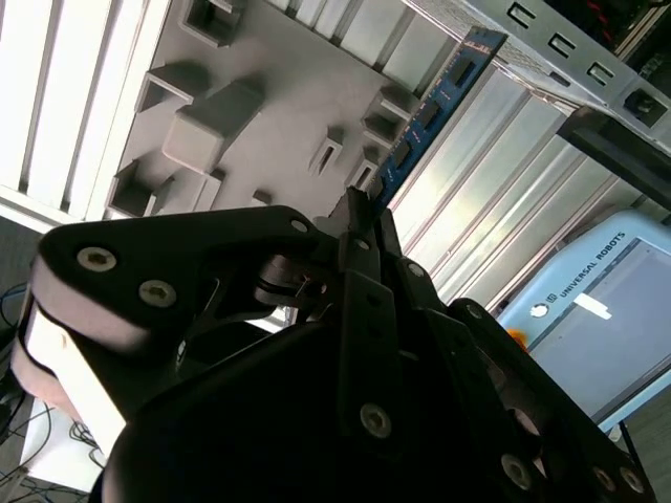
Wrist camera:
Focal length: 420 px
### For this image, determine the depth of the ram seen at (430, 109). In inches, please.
around 5.7 inches

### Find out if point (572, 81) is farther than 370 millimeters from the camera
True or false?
false

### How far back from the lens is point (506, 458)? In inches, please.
around 2.8 inches

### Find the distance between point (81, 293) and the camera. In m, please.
around 0.069 meters

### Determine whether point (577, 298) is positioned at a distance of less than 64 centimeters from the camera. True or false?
true

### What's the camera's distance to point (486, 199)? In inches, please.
around 15.3 inches

